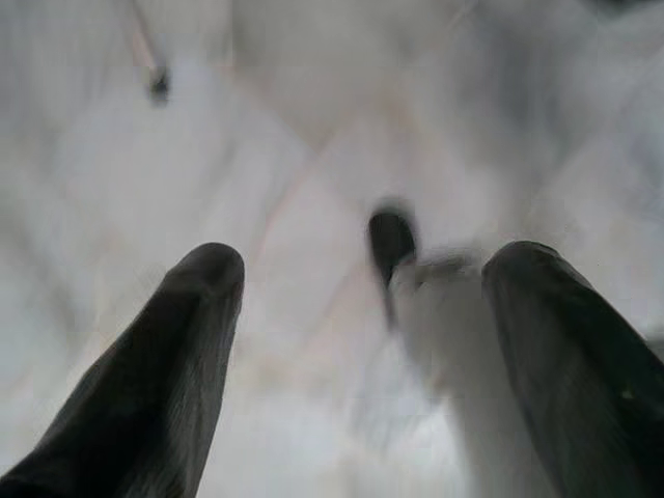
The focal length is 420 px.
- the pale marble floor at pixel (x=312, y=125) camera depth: 60.4 cm
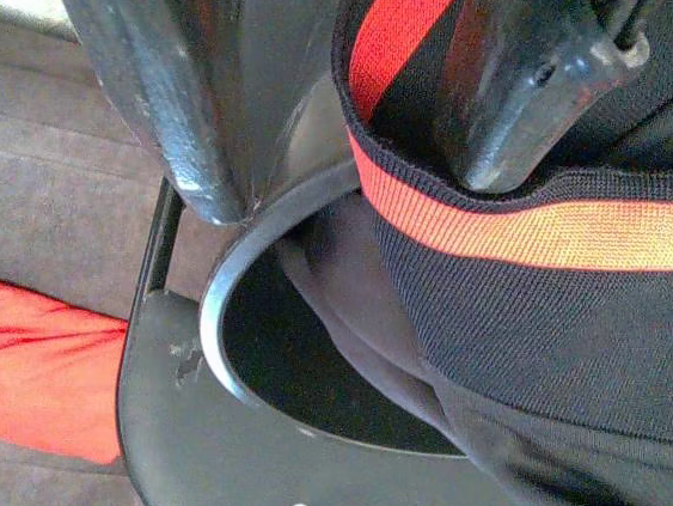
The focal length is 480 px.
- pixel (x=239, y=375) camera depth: 21.6 cm
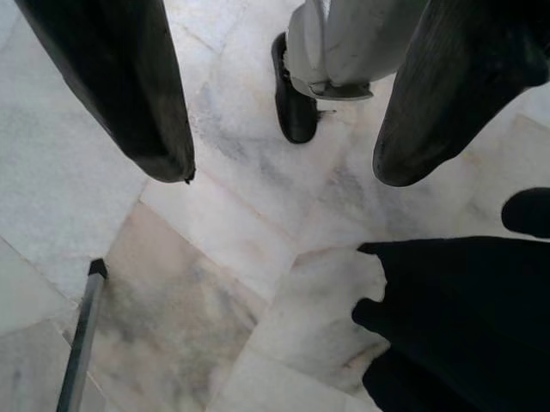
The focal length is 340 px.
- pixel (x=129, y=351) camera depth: 63.8 cm
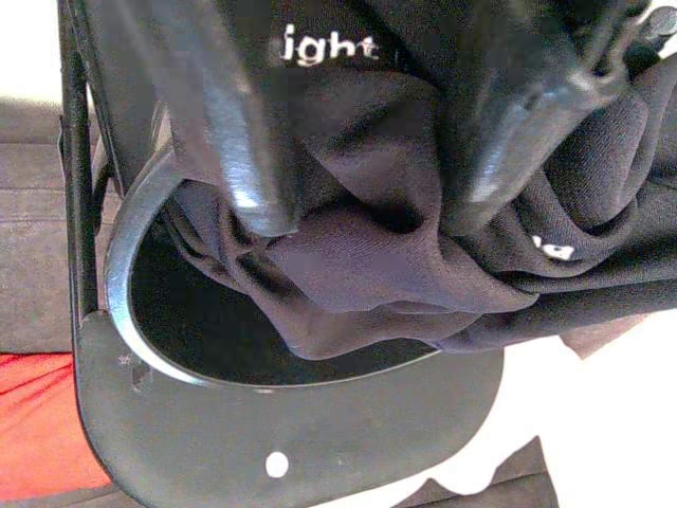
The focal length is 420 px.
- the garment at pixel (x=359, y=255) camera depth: 9.7 cm
